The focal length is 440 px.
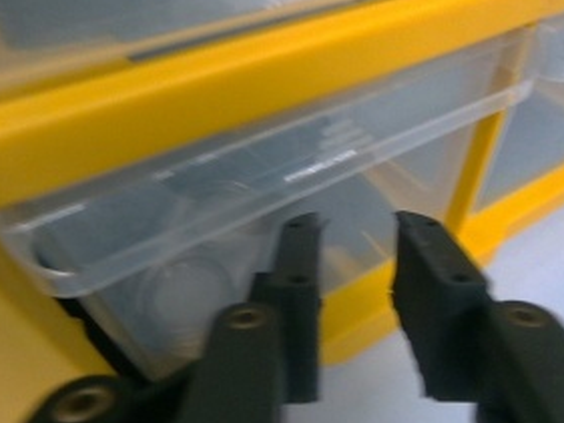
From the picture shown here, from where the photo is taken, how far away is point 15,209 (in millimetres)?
65

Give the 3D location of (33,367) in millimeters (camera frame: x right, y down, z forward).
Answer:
(-42, 27, 77)

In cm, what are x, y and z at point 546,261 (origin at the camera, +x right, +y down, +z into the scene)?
(11.5, 2.2, 17.7)

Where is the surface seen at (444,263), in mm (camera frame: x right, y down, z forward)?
(31, 10, 79)

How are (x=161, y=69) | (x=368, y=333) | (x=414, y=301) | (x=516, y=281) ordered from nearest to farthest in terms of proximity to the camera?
(x=161, y=69), (x=414, y=301), (x=368, y=333), (x=516, y=281)

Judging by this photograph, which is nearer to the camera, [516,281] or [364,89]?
[364,89]

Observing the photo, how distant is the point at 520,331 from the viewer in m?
0.063

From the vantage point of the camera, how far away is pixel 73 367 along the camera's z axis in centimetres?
6.7

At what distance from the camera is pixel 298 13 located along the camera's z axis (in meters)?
0.073

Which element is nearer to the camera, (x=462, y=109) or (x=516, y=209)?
(x=462, y=109)

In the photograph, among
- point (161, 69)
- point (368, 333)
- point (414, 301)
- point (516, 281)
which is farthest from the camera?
point (516, 281)

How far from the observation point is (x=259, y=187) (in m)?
0.083

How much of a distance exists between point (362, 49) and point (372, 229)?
7.0 centimetres

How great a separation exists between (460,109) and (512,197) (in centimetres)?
9.2

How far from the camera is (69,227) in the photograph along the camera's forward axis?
72 mm

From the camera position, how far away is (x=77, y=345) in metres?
0.077

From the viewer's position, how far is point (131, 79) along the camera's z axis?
0.211ft

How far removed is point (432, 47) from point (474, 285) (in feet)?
0.154

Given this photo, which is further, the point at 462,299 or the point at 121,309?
the point at 121,309

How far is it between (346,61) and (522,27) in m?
0.054

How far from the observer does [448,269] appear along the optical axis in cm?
7.7

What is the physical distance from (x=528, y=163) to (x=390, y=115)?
4.26 inches

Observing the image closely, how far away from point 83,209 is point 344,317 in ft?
0.308
